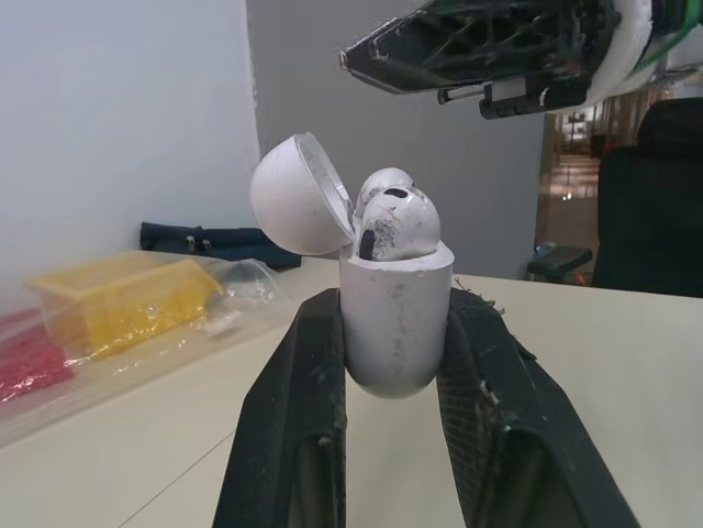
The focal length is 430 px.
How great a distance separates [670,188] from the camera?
0.867 m

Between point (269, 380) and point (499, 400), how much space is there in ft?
0.113

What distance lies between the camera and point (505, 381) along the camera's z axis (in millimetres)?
64

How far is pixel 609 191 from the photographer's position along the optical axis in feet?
3.055

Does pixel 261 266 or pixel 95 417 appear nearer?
pixel 95 417

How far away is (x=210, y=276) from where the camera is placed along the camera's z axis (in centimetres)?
53.4

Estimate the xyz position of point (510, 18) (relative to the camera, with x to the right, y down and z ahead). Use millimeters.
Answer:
(46, -74, 126)

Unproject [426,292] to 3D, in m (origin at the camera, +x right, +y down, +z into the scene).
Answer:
(0.012, 0.004, 0.073)

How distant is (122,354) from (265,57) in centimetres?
68.0

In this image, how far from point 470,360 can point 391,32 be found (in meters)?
0.097

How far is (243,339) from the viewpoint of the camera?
482 mm

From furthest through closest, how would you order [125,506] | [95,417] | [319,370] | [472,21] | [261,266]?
[261,266] > [95,417] > [125,506] > [472,21] > [319,370]

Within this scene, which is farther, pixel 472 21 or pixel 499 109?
pixel 499 109

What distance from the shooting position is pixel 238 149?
0.833 meters

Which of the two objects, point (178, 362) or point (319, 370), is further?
point (178, 362)

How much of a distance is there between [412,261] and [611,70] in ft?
0.440

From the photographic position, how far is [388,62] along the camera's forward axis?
0.403 ft

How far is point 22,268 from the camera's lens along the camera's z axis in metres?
0.523

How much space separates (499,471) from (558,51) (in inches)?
5.39

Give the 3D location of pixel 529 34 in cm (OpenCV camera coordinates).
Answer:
(5.4, -7.2, 13.1)

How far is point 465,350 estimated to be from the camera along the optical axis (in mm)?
70

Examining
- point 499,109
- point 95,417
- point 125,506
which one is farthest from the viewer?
point 95,417
